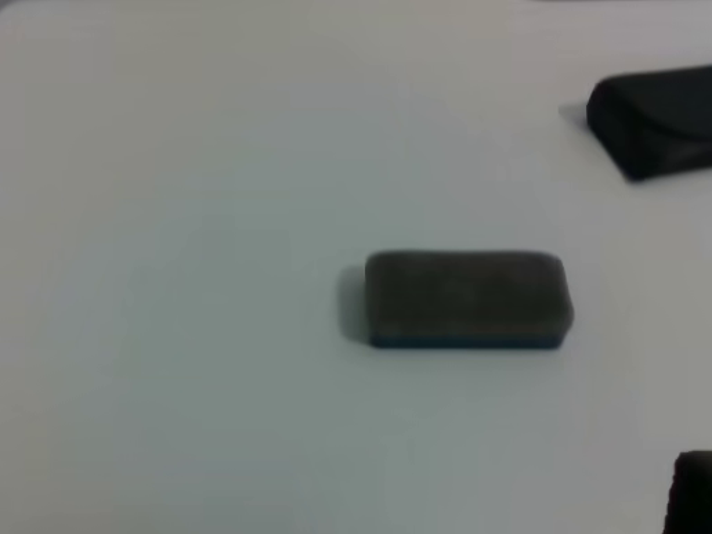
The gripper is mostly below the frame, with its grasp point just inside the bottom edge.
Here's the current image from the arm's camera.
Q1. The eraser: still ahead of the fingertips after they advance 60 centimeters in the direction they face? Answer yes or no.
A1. no

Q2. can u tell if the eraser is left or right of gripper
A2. right

